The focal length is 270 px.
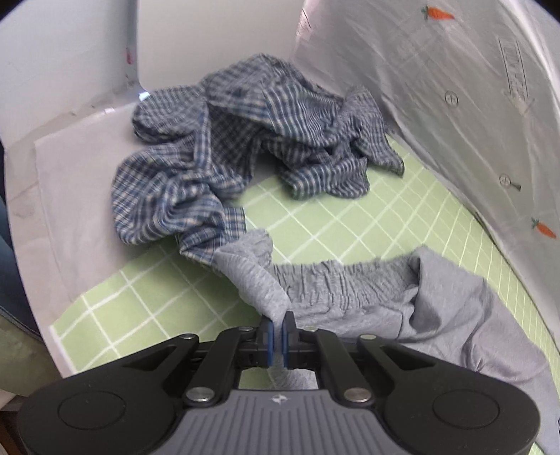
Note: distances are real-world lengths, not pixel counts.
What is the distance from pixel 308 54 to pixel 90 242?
2.063ft

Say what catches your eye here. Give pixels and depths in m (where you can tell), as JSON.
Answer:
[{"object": "gathered waistband", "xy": [336, 280]}, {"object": "grey trousers", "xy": [457, 301]}, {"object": "rumpled blue checked garment", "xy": [222, 151], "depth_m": 0.310}, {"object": "green grid mat", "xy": [350, 223], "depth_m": 0.344}]

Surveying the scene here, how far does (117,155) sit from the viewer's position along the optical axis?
30.6 centimetres

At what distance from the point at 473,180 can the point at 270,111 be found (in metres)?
0.451

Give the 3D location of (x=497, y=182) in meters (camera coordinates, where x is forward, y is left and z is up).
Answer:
(0.400, -0.438, 0.105)

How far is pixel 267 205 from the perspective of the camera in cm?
31.4

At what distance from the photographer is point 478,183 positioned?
43.5 centimetres

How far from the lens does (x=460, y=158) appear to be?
44.2 centimetres

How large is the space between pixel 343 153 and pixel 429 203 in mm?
204

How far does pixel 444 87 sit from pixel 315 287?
46.8 cm

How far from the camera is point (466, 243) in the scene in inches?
15.99

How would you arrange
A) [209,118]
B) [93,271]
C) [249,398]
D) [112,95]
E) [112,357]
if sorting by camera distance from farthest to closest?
[112,95]
[209,118]
[93,271]
[112,357]
[249,398]

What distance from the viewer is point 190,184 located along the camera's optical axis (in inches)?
9.07

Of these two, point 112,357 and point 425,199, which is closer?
point 112,357

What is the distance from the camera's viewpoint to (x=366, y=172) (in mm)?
413

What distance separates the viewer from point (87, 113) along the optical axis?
344 millimetres

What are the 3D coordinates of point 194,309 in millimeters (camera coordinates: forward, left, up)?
(220, 76, -72)

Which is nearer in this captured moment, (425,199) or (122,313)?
(122,313)
